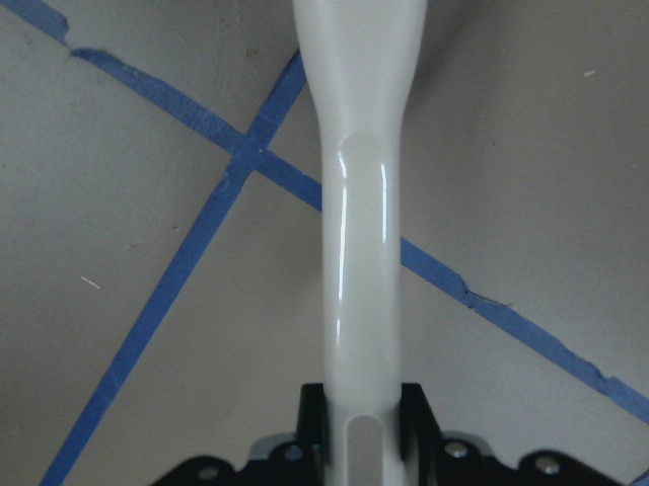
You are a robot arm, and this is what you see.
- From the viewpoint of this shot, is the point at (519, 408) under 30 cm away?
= yes
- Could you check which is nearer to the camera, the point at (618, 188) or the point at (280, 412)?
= point at (618, 188)
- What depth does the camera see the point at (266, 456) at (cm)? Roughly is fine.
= 12
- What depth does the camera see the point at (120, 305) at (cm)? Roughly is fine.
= 21
